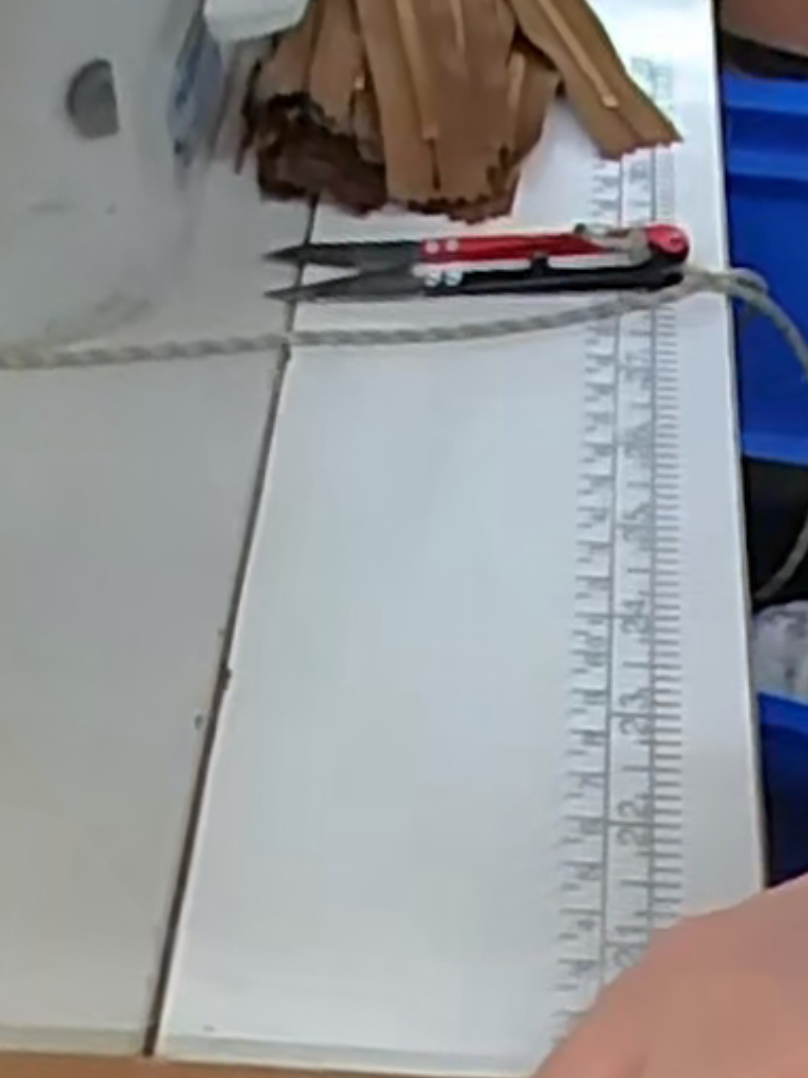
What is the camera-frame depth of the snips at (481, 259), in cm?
41.4
